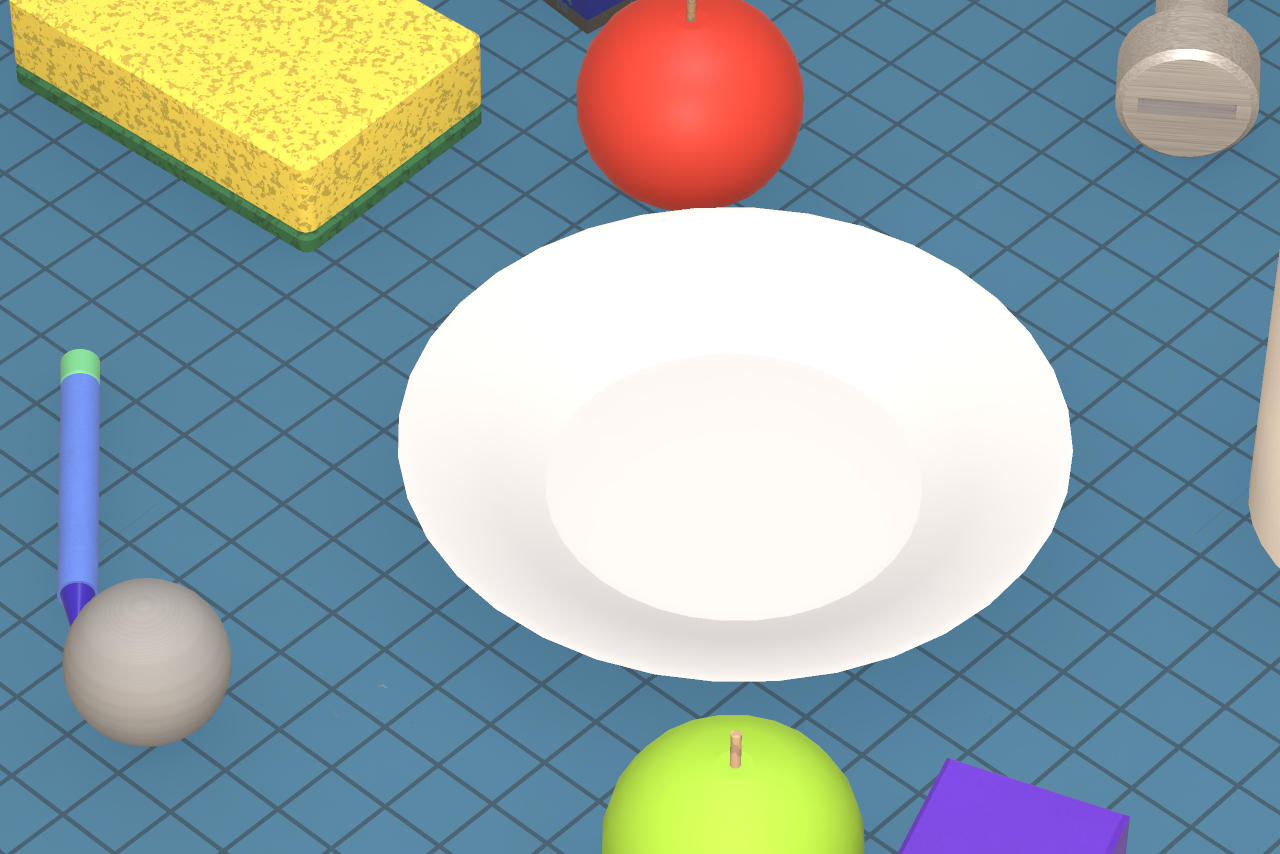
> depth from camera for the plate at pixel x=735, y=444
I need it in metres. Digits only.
1.27
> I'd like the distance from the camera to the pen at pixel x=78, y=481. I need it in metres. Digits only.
1.26
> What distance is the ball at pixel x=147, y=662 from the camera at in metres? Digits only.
1.18
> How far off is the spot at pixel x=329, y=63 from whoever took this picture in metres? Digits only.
1.34
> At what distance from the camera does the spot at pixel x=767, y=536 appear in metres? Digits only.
1.25
